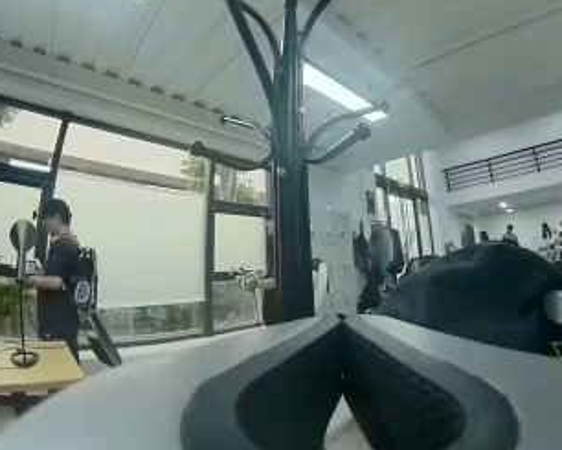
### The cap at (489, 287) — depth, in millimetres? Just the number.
173

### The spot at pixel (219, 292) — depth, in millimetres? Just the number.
3337

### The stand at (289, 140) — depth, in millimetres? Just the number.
377

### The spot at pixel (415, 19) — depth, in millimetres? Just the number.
1541

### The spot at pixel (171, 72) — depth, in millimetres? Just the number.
2353

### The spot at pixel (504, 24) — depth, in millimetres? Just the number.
1366

